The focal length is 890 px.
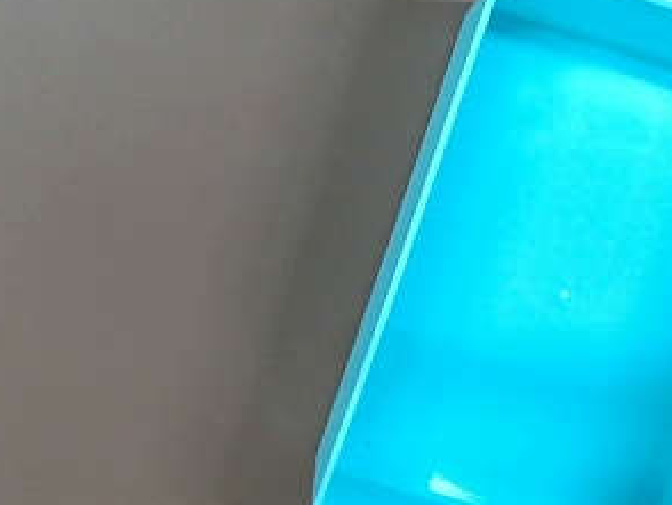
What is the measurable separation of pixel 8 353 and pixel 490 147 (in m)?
0.321

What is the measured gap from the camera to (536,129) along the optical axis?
53.7 cm

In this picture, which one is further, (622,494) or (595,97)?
(622,494)

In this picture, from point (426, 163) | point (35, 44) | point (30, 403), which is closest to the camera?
point (426, 163)

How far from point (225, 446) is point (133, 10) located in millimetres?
273

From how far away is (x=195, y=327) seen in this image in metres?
0.543

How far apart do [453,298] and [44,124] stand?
26.9 cm

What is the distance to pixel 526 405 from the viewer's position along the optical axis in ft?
1.847

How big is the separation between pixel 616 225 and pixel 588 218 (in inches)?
0.68

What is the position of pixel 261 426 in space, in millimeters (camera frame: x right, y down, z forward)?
(-48, 110, 556)

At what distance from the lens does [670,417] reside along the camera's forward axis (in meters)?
0.570

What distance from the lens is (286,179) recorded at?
1.750 ft

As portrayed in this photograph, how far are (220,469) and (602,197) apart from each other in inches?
11.35

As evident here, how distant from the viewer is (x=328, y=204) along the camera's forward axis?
53.7 centimetres

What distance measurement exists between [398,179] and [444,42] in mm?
83

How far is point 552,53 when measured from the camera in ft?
1.744

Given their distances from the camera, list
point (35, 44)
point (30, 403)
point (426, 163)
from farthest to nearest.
point (30, 403) → point (35, 44) → point (426, 163)

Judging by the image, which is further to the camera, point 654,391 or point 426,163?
point 654,391

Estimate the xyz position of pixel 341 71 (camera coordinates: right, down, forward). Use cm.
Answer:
(0.2, -10.6, 52.6)

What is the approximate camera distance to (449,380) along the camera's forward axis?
55.7 cm

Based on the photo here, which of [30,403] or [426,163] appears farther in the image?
[30,403]

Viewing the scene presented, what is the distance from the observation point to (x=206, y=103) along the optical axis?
0.523 meters

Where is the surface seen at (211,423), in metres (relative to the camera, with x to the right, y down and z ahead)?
(-0.079, 0.109, 0.554)
